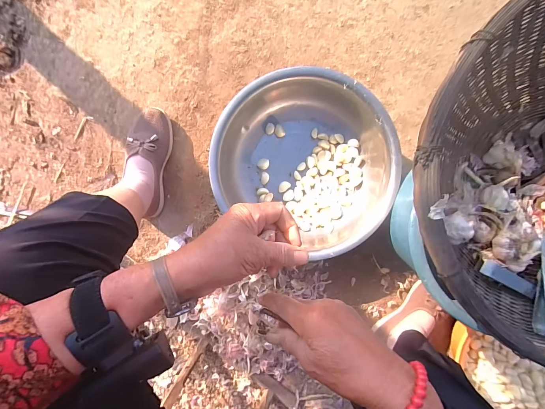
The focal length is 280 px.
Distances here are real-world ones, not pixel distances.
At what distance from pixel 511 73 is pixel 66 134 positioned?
2.671ft

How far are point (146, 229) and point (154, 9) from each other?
1.575ft

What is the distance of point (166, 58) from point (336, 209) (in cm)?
49.3

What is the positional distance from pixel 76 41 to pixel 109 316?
2.150 ft

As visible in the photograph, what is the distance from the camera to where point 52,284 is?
25.7 cm

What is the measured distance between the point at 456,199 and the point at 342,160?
0.286 metres

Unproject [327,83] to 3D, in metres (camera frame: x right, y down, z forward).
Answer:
(0.104, -0.228, 0.530)

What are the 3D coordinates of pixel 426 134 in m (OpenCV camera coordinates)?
(0.155, -0.070, 0.282)

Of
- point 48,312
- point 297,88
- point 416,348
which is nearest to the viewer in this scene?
point 48,312

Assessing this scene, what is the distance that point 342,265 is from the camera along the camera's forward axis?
2.143 ft

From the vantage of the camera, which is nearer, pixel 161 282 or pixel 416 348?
pixel 161 282

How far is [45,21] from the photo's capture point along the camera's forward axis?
0.602 m

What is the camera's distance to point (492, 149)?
365mm

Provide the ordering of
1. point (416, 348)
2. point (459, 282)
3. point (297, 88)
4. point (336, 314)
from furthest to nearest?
point (297, 88), point (416, 348), point (459, 282), point (336, 314)

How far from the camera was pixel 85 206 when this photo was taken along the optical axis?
378 mm

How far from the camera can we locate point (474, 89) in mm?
348

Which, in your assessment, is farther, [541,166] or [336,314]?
[541,166]

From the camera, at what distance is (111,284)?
0.215m

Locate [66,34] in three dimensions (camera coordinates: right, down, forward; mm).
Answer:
(-440, -363, 602)

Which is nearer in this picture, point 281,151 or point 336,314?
point 336,314

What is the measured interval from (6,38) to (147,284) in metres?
0.728

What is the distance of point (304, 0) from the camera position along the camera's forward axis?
0.626 metres

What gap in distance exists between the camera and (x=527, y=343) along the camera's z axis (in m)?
0.296
